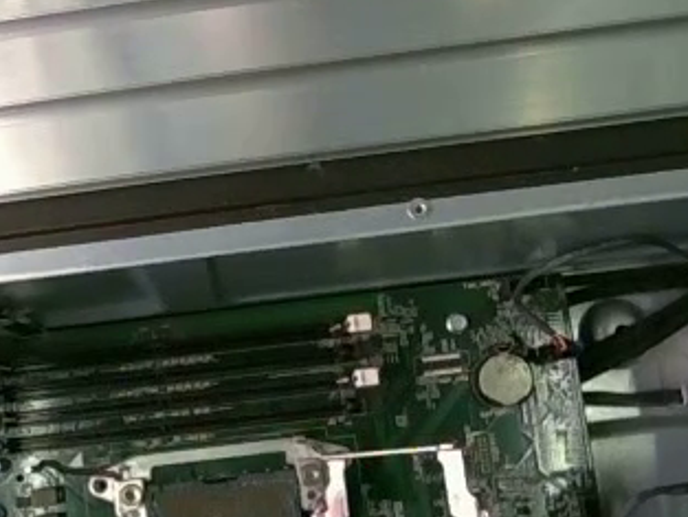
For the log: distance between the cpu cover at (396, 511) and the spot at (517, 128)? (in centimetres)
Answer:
Approximately 16.8 cm
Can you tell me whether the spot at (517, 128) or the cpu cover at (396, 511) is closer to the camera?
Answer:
The cpu cover at (396, 511)
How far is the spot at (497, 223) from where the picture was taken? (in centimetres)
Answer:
Approximately 21.1 cm
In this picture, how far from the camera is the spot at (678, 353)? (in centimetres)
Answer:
Approximately 37.7 cm
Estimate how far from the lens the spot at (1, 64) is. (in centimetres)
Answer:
Approximately 37.5 cm
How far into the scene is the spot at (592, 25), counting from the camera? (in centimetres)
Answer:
Approximately 40.2 cm
